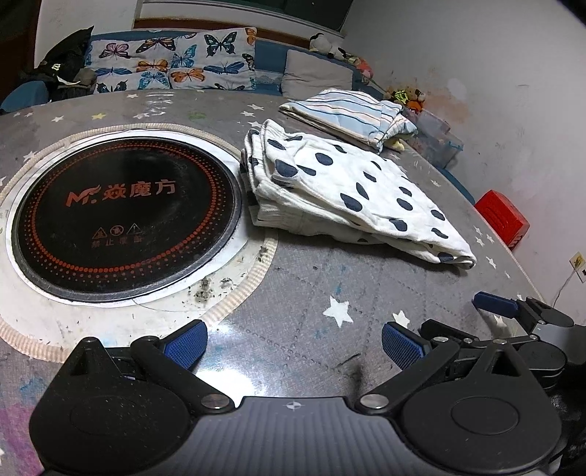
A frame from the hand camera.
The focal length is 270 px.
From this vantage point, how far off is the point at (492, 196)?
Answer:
roughly 1116 mm
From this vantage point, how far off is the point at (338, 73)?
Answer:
roughly 1744 mm
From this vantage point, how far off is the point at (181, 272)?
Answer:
roughly 183 mm
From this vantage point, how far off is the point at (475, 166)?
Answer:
roughly 1413 mm
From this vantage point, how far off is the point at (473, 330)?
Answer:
roughly 229 mm
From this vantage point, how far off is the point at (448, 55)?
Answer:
roughly 1309 mm
